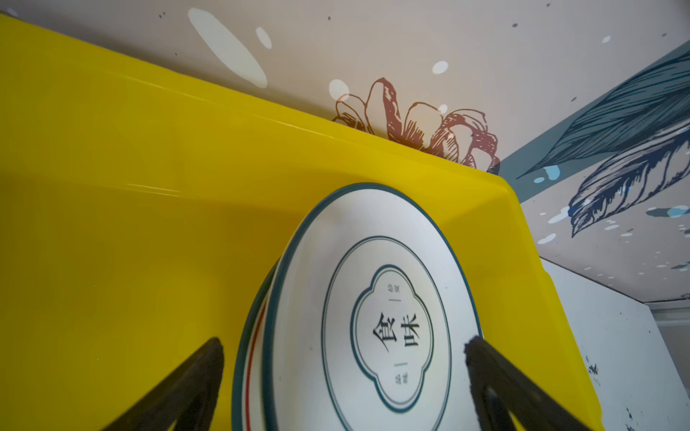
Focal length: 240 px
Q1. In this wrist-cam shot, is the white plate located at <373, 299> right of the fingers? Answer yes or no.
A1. Yes

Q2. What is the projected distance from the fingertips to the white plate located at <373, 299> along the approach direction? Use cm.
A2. About 4.6 cm

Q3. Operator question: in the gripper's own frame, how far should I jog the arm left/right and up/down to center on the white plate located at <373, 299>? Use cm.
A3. Right 1.9 cm, down 2.2 cm

